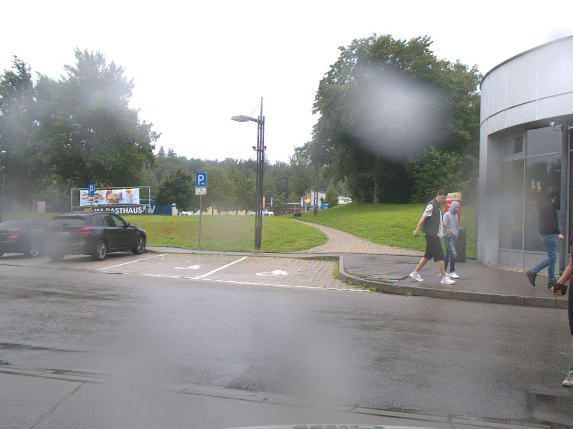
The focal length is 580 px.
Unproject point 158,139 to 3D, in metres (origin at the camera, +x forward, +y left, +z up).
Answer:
(54.92, 12.08, 6.76)

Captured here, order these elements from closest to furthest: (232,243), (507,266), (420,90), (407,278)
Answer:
(407,278) → (507,266) → (232,243) → (420,90)

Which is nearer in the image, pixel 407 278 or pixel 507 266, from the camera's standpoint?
pixel 407 278

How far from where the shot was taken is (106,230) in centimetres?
2073

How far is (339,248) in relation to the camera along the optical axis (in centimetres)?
2274

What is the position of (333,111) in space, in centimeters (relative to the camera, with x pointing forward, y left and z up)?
(4281, -351, 735)

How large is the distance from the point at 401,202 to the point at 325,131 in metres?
9.38

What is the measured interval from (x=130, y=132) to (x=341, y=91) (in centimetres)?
2061

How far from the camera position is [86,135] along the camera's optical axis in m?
53.6

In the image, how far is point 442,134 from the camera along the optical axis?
48101mm

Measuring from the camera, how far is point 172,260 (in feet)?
66.4

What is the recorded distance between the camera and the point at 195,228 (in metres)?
29.8

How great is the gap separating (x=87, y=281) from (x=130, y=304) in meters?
4.18

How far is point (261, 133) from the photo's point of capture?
23241mm

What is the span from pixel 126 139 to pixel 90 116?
144 inches

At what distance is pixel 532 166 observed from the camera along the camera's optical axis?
1800cm

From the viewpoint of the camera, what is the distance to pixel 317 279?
14.1 metres

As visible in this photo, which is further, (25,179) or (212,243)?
(25,179)

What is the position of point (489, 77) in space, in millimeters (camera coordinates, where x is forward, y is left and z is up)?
(16830, -5996, 3860)

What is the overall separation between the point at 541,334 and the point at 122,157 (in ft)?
163

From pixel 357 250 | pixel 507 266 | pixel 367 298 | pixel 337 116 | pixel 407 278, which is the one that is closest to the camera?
pixel 367 298

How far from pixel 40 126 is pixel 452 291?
50974mm

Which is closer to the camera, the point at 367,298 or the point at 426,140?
the point at 367,298
